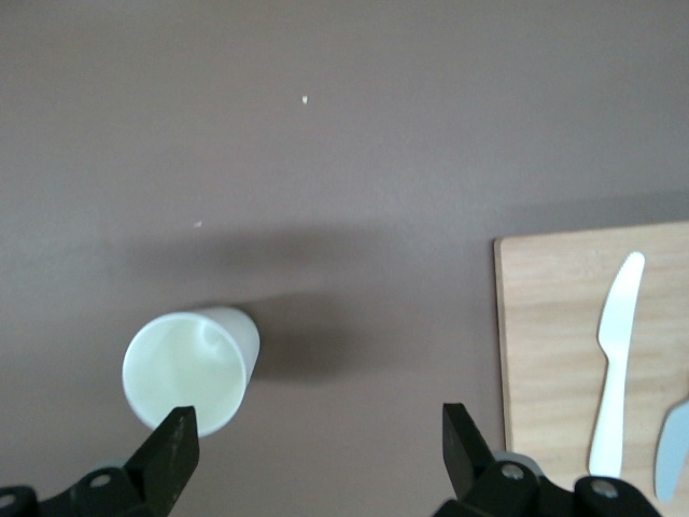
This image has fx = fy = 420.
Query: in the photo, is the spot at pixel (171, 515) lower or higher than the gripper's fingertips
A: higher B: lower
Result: B: lower
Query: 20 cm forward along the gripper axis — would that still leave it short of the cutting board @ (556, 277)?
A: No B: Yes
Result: A: No
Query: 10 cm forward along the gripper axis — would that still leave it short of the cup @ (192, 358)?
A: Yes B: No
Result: A: Yes
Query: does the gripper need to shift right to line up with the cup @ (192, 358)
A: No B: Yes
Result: A: No
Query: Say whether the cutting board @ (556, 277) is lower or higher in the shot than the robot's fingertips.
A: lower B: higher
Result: B: higher
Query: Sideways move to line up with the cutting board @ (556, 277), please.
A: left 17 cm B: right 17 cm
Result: B: right 17 cm
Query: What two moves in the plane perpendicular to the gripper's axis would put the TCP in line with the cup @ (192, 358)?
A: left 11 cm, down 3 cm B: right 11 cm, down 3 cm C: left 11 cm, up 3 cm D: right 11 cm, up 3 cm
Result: A: left 11 cm, down 3 cm
